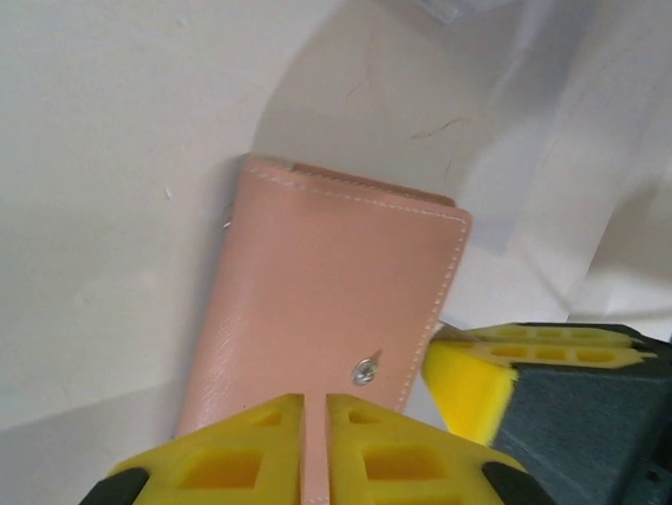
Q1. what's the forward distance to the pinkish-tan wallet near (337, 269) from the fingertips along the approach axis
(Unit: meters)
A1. 0.037 m

